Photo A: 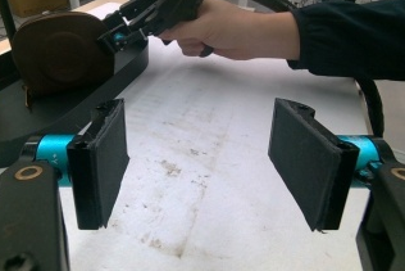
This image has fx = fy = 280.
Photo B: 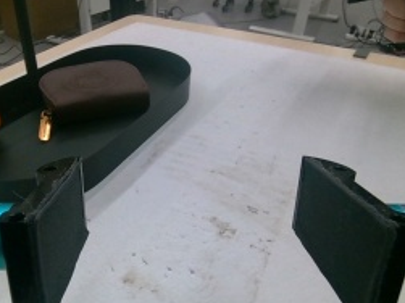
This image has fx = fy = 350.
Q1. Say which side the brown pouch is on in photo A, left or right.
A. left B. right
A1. A. left

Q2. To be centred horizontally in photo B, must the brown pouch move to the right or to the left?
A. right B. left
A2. A. right

